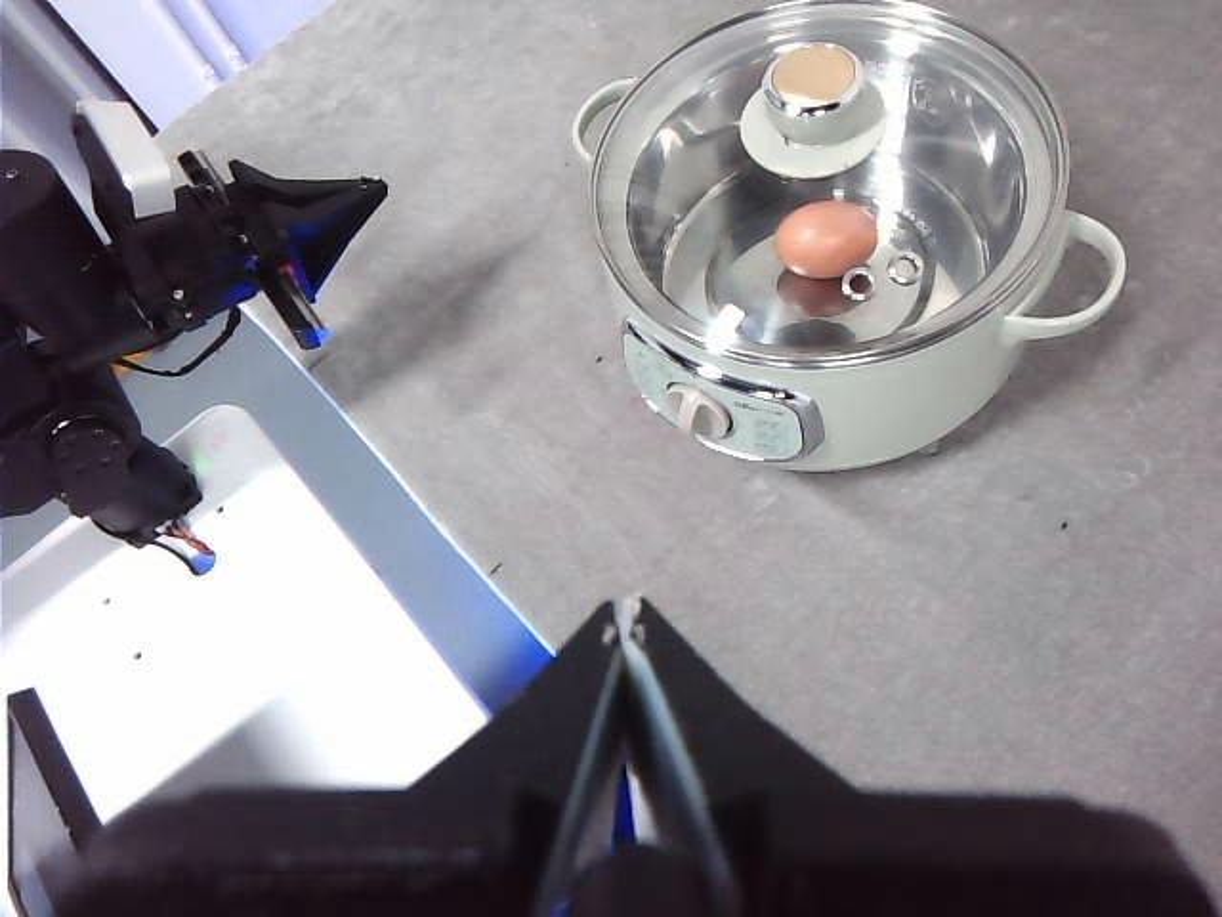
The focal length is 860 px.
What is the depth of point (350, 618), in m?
0.526
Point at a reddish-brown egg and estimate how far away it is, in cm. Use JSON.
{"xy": [825, 237], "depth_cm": 47.9}
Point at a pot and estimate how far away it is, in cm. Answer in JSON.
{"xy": [898, 413], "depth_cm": 43.6}
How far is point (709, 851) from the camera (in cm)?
7.4
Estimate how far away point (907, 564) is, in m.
0.484
